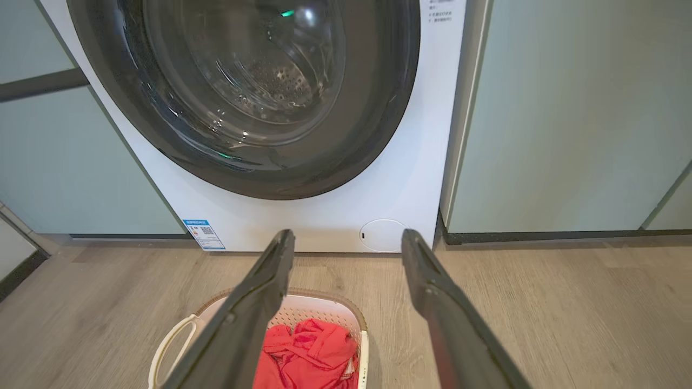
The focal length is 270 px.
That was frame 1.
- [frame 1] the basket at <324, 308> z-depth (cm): 44.9
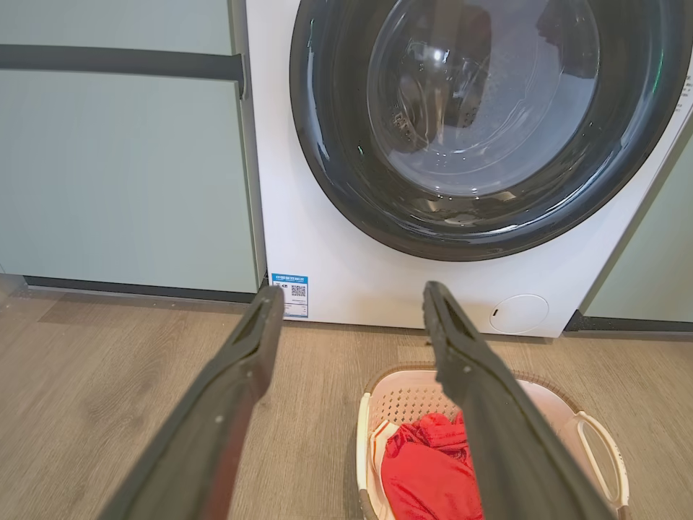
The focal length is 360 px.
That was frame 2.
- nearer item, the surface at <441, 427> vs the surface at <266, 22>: surface at <266, 22>
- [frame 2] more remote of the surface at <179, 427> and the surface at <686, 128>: surface at <686, 128>
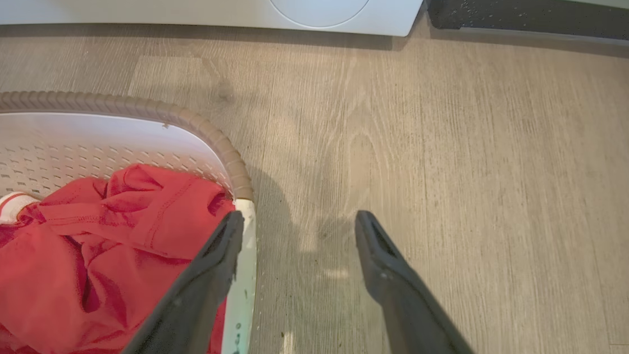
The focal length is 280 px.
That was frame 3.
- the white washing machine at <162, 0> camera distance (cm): 28.8
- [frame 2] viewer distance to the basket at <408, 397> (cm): 51.0
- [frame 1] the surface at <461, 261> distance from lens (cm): 63.7
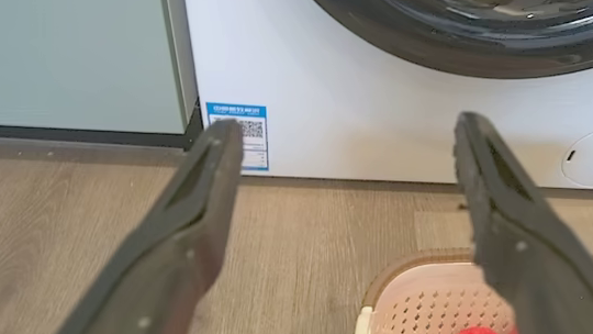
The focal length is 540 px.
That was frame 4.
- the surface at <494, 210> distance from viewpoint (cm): 8.1
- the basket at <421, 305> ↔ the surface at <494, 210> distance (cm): 43.2
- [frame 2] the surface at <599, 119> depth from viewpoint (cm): 43.5
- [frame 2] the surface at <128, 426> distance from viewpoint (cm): 56.9
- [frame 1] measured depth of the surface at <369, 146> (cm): 41.9
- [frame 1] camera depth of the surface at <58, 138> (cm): 52.8
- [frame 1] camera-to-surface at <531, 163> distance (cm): 47.4
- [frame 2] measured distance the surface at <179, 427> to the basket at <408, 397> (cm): 48.9
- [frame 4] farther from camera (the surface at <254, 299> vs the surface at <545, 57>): surface at <254, 299>
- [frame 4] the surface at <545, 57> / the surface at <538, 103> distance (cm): 10.3
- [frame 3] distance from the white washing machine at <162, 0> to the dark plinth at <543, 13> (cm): 42.9
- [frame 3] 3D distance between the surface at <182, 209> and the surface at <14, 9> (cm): 37.6
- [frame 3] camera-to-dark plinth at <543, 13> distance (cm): 31.3
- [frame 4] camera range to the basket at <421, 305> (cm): 49.0
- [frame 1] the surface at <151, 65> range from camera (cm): 41.0
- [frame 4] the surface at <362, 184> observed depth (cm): 71.4
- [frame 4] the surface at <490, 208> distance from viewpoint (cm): 8.2
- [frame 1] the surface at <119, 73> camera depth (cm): 39.6
